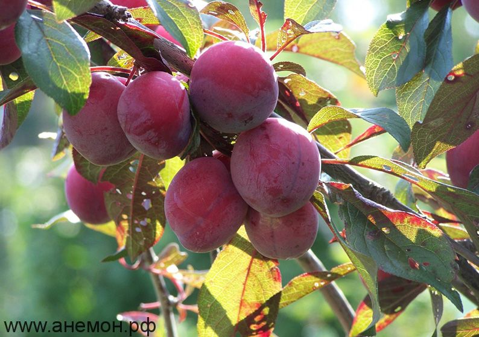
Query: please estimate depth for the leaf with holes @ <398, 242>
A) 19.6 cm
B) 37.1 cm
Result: B
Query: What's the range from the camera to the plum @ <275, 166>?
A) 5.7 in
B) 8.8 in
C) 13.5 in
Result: C
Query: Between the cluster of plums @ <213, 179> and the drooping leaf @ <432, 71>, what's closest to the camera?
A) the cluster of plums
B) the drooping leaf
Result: A
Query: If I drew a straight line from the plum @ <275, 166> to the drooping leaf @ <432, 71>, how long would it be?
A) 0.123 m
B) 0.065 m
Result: A
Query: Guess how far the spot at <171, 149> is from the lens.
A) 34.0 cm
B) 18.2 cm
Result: A
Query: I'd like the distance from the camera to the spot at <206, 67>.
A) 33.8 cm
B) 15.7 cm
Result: A
